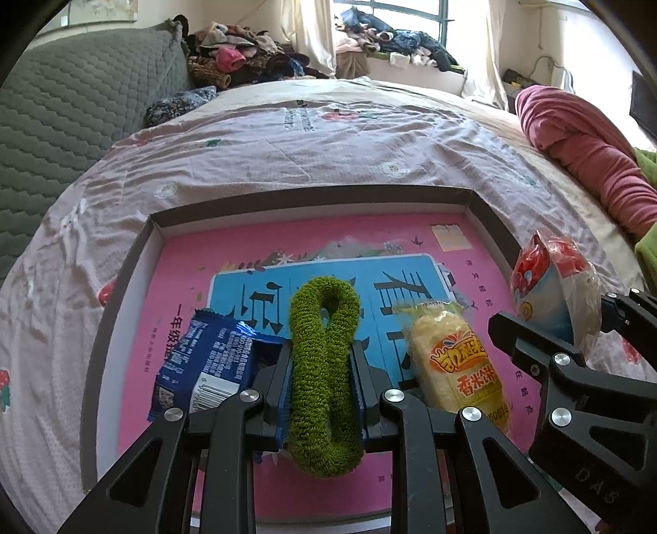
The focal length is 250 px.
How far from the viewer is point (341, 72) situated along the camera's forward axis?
1.664 metres

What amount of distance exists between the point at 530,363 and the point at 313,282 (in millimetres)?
110

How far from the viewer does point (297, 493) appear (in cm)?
9.2

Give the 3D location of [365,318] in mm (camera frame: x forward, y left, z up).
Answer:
(153, -25, -23)

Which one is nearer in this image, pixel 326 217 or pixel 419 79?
pixel 326 217

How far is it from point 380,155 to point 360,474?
312 mm

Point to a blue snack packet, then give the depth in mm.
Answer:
[205,365], 110 mm

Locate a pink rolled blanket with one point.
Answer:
(587, 156)

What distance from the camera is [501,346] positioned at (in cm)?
9.7

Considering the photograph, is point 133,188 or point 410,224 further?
point 133,188

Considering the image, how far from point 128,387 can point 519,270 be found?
0.772 ft

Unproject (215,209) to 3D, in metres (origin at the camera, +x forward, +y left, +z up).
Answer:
(0.194, 0.092, 0.061)

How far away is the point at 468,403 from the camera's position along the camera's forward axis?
9.3 cm

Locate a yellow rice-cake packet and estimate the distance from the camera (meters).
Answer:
(456, 362), 0.107 meters

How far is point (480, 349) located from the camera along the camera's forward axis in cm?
10.9

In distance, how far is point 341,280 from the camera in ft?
0.430

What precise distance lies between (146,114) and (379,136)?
3.030ft

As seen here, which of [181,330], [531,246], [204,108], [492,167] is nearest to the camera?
[531,246]

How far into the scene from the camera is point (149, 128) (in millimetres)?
447

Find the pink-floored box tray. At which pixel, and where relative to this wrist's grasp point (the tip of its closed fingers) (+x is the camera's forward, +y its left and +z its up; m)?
(311, 197), offset (0.069, 0.010, 0.104)

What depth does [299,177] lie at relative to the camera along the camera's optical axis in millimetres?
250
